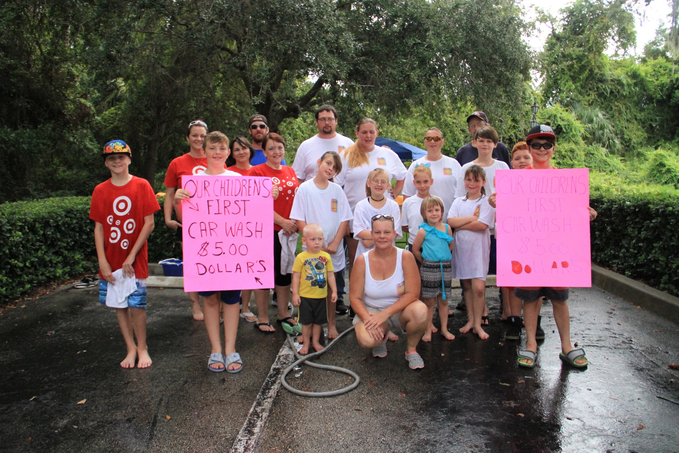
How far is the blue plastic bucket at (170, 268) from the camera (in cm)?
725.4
